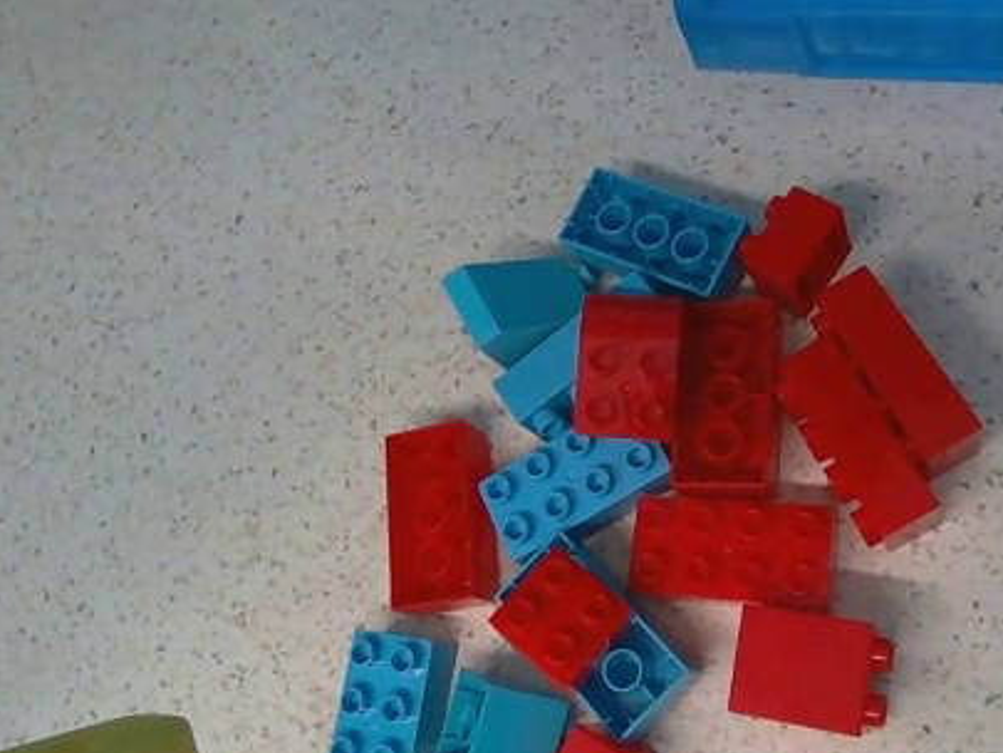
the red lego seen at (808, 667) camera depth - 276 millimeters
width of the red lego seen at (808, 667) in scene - 38 millimeters
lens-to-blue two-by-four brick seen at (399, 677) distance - 327 millimeters
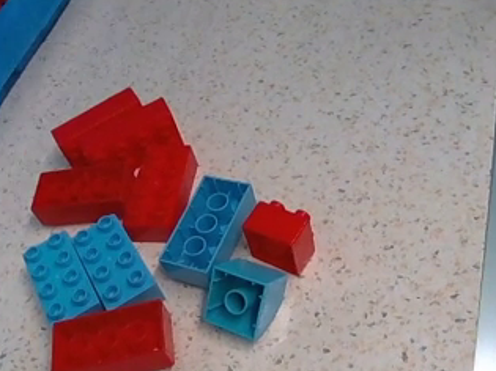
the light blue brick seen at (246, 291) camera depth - 318 millimeters
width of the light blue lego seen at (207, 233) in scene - 36 millimeters
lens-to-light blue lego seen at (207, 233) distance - 345 millimeters
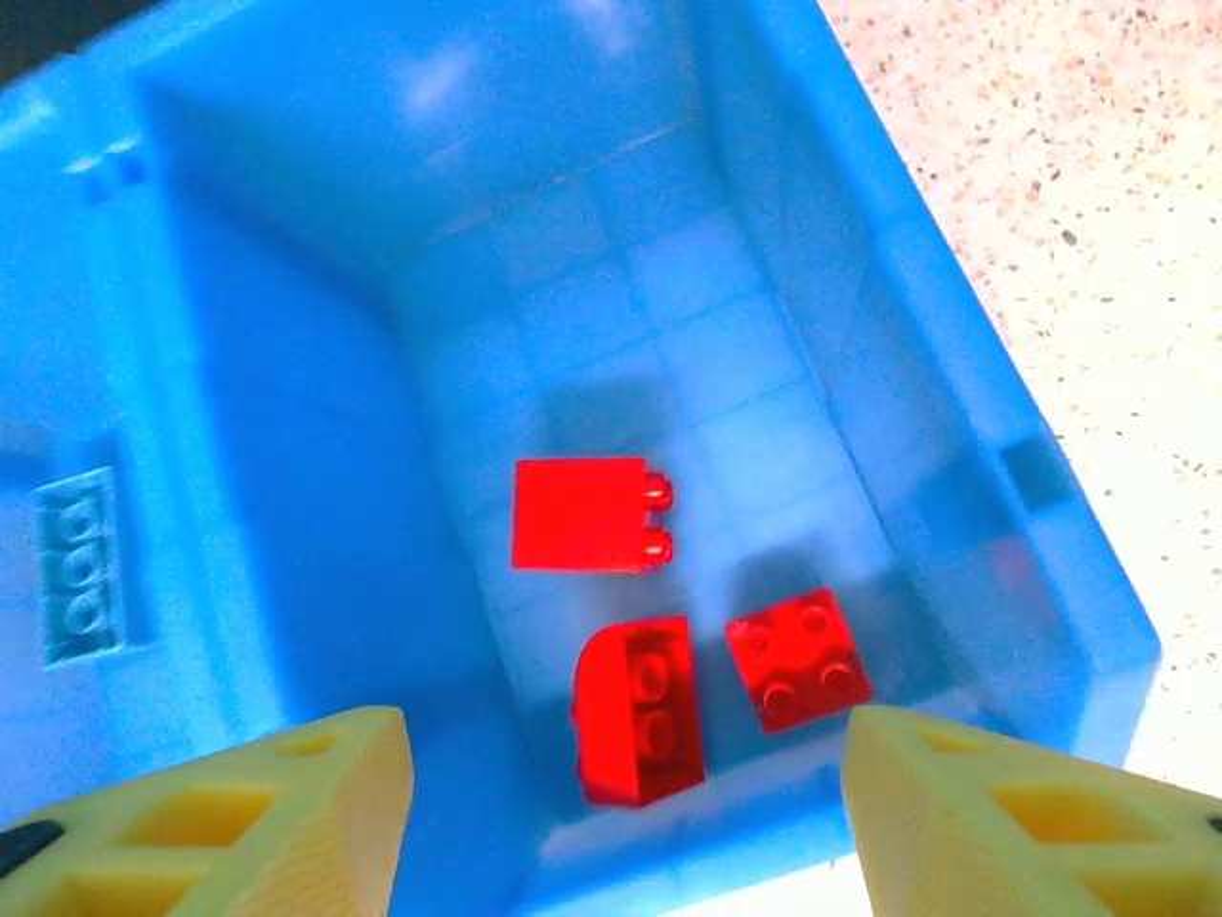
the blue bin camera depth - 257 millimeters
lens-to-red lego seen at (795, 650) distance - 205 millimeters
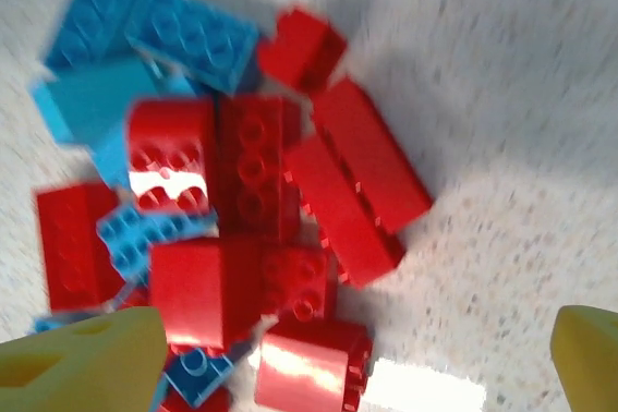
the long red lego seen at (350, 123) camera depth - 170 millimeters
